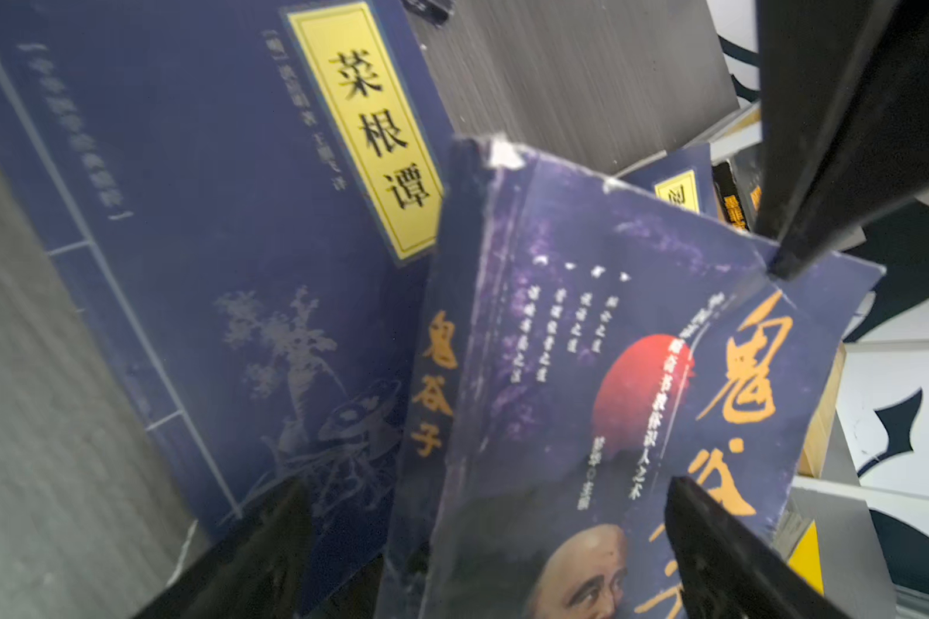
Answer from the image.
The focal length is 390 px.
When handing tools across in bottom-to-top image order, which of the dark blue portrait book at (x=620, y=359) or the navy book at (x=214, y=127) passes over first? the dark blue portrait book
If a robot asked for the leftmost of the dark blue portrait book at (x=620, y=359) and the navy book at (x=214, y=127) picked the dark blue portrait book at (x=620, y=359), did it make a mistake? yes
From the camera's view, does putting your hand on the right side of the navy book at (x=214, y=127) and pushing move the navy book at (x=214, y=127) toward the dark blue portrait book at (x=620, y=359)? no
